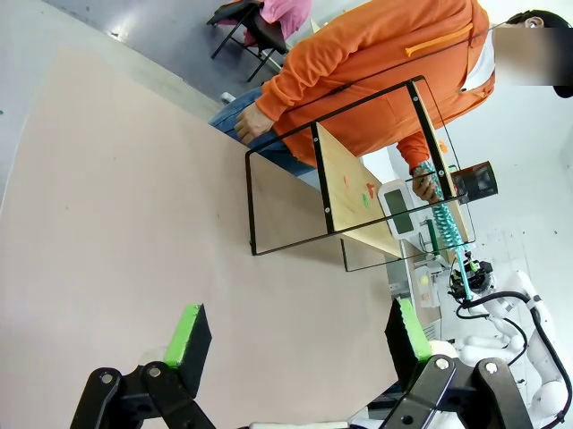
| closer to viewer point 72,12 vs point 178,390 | point 178,390 |
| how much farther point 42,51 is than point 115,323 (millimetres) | 627 |
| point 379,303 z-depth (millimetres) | 1065 |
